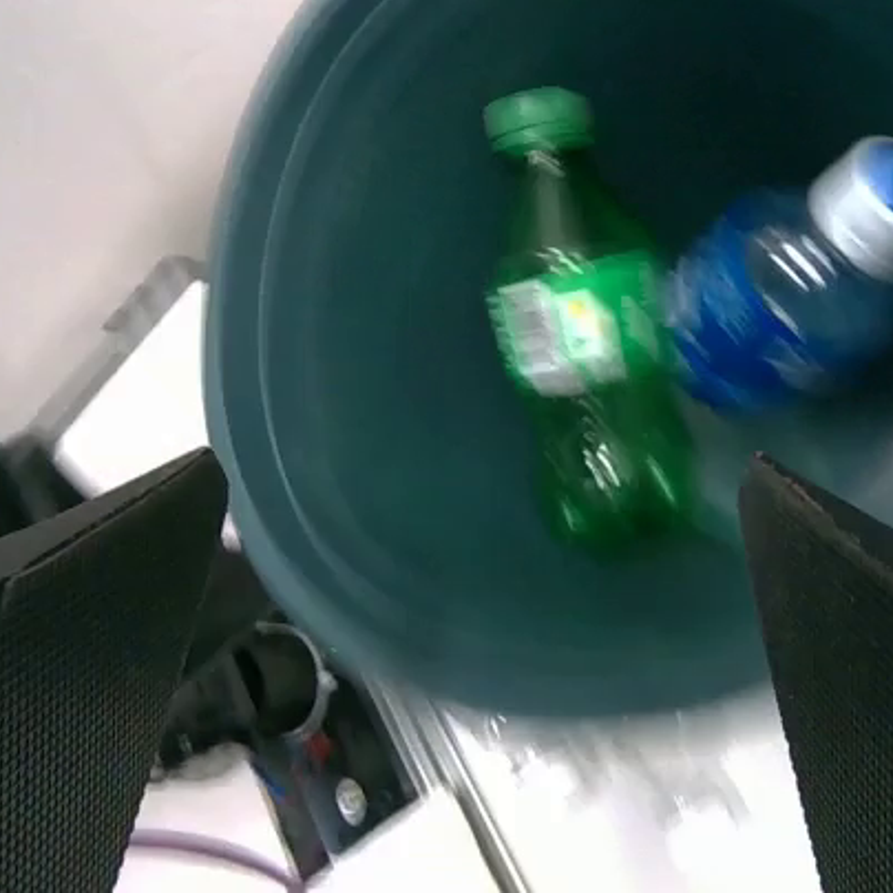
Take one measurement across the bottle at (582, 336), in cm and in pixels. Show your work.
True size ≈ 16.0 cm
Opposite edges: (544, 90), (615, 549)
Size in the image = √((615 − 544)² + (549 − 90)²) = 464 px
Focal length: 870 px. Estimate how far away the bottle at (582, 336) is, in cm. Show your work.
Distance from the camera = focal length × true size / size in the image = 870 × 16.0 / 464 = 30.0 cm
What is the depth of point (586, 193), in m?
0.301
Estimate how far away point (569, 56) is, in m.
0.293
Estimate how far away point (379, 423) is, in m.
0.297
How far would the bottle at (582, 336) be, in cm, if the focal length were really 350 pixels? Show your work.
Distance from the camera = focal length × true size / size in the image = 350 × 16.0 / 464 = 12.1 cm
